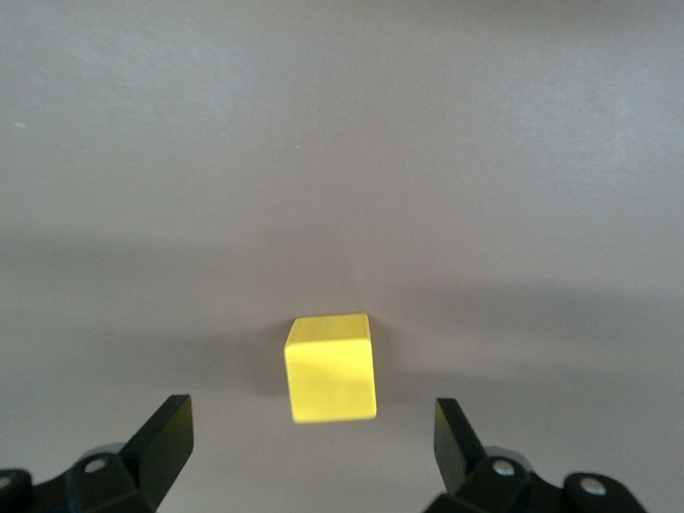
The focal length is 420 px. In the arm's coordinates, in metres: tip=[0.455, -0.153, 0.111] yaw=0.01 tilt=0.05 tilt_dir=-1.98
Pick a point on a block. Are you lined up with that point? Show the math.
Block: at (331, 367)
Going straight down, the gripper lands at: (327, 337)
Gap right in the picture ≈ 0.003 m
Gap up in the picture ≈ -0.016 m
Picture right, in the arm's axes = (cos(yaw), sin(yaw)) = (cos(0.01), sin(0.01)) = (1.000, 0.010)
Picture up, in the arm's axes = (-sin(yaw), cos(yaw)) = (-0.010, 1.000)
Move = gap right · picture right + gap up · picture up = 0.003 · (1.000, 0.010) + (-0.016) · (-0.010, 1.000) = (0.003, -0.016) m
New position = tip + move = (0.455, -0.153) + (0.003, -0.016) = (0.458, -0.169) m
Length of the move = √(0.003² + (-0.016)²) = 0.016 m
Lined up (within 0.02 m)? 0.016 < 0.02, so yes
